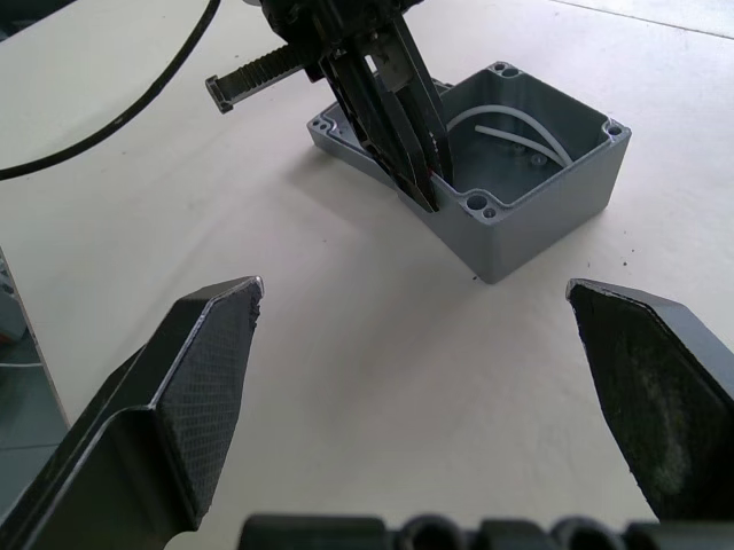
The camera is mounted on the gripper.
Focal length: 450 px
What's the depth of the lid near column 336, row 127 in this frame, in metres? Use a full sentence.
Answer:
Looking through the camera, the lid near column 336, row 127 is about 0.261m away.
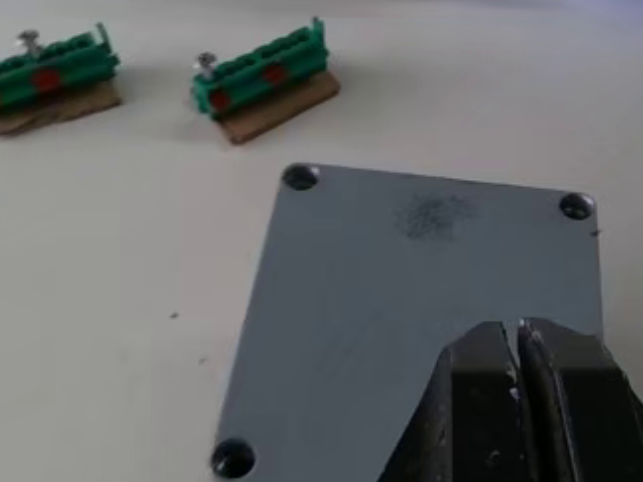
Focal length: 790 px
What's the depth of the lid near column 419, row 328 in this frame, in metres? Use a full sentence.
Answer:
Looking through the camera, the lid near column 419, row 328 is about 0.152m away.
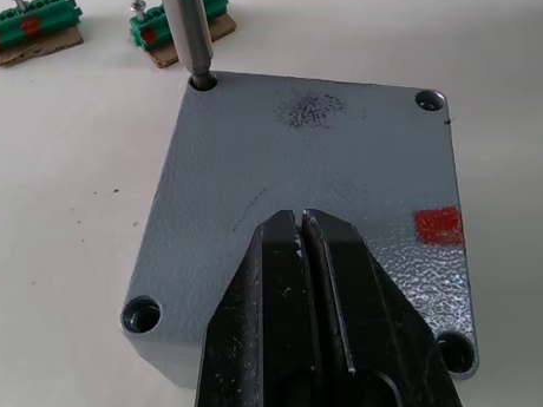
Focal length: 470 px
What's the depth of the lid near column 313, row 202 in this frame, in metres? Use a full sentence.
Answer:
Looking through the camera, the lid near column 313, row 202 is about 0.105m away.
